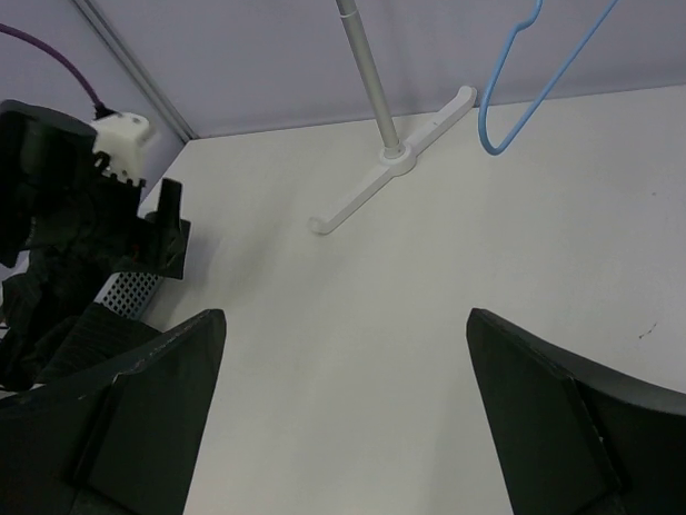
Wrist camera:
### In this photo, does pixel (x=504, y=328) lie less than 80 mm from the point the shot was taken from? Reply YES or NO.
NO.

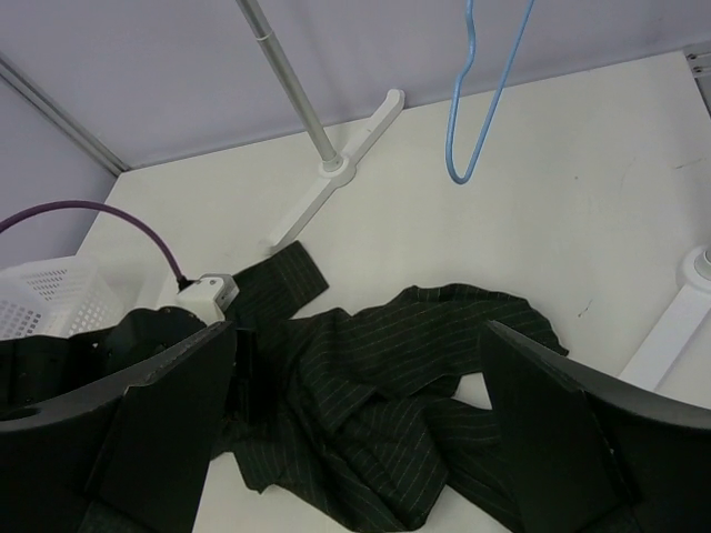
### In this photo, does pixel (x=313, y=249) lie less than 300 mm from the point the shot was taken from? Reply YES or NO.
NO.

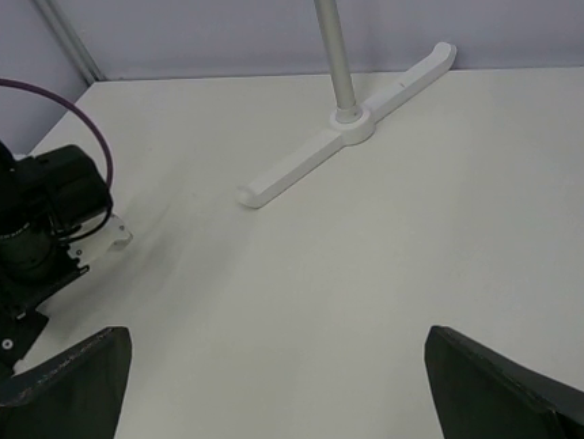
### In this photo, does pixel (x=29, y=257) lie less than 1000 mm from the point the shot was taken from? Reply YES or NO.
YES.

